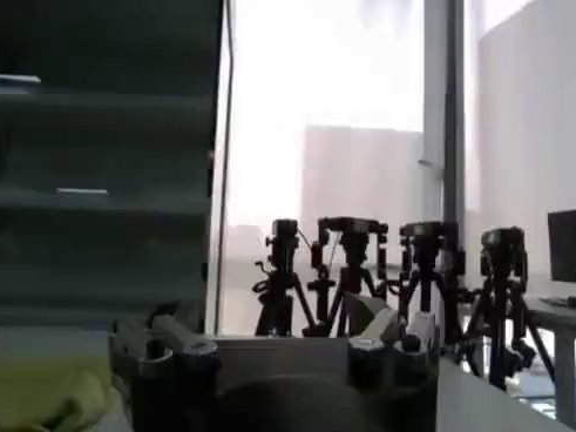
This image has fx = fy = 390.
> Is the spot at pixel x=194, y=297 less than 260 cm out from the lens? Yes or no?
yes
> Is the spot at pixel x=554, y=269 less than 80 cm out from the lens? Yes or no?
no
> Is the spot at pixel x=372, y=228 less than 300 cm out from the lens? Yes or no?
yes
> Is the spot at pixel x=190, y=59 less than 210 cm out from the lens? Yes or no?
yes
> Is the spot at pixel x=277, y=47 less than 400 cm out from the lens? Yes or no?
yes
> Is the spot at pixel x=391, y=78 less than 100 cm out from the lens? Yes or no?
no
